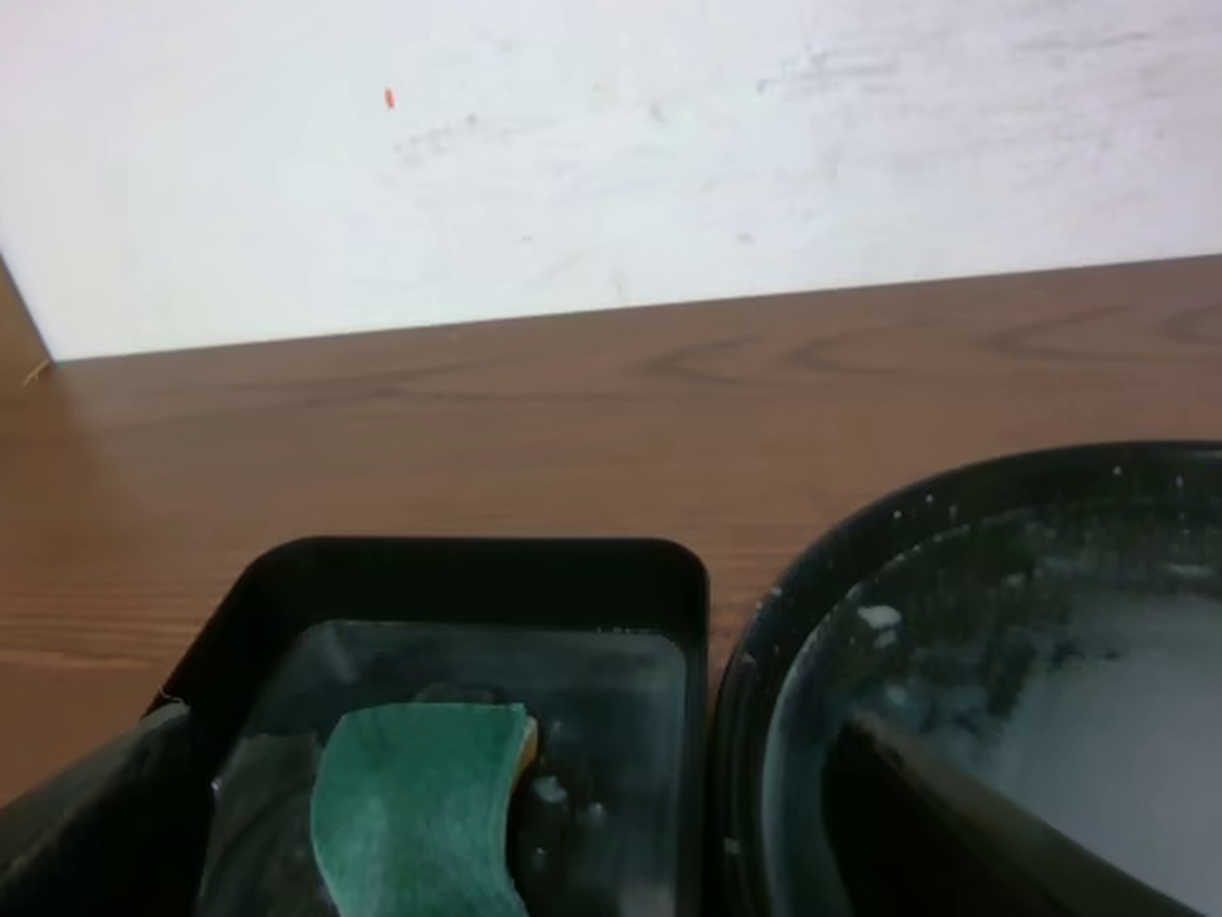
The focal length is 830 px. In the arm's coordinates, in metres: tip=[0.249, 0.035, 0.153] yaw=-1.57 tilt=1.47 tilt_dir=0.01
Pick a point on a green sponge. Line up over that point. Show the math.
Green sponge: at (423, 762)
Going straight down, the gripper lands: below the picture
Gap right in the picture ≈ -0.048 m
Gap up in the picture ≈ 0.104 m
Picture right, in the arm's axes = (cos(yaw), sin(yaw)) = (cos(-1.57), sin(-1.57)) = (0.001, -1.000)
Picture up, in the arm's axes = (-sin(yaw), cos(yaw)) = (1.000, 0.001)
Move = gap right · picture right + gap up · picture up = -0.048 · (0.001, -1.000) + 0.104 · (1.000, 0.001) = (0.104, 0.048) m
New position = tip + move = (0.249, 0.035) + (0.104, 0.048) = (0.353, 0.083) m
Distance to move = √(0.104² + 0.048²) = 0.115 m
Lined up to begin with (within 0.02 m)? 0.115 ≥ 0.02, so no
